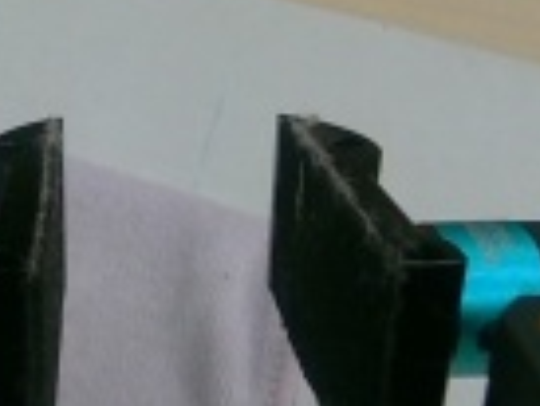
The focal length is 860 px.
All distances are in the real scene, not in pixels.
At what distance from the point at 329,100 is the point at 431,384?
7.07 inches

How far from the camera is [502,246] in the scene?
0.282 ft

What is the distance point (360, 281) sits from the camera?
0.276 ft

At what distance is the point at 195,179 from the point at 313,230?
13.4 cm

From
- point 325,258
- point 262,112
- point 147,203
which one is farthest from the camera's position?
point 262,112

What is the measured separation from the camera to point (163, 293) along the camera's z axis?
0.675ft

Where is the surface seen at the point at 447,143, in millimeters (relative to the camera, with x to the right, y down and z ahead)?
(47, -17, 254)

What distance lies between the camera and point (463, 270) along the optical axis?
78 mm

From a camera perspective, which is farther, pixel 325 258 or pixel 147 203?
pixel 147 203

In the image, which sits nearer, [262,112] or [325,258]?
[325,258]

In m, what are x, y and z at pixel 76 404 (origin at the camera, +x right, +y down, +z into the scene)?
(-0.042, 0.044, 0.185)

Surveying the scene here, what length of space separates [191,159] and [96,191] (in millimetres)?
28

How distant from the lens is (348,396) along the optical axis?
89mm

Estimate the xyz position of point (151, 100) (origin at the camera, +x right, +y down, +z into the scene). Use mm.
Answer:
(-34, -29, 241)

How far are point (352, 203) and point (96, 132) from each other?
15.6cm

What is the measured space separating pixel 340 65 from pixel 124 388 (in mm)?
123

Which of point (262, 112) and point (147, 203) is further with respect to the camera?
point (262, 112)

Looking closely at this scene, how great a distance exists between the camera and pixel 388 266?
7.8 cm

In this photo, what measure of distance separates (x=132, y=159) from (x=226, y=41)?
0.056m

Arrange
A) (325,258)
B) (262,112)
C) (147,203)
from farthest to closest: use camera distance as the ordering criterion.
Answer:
(262,112), (147,203), (325,258)

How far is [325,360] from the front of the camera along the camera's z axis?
0.310ft

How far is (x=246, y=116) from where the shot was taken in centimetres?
24.5

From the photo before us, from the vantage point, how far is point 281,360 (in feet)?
0.664
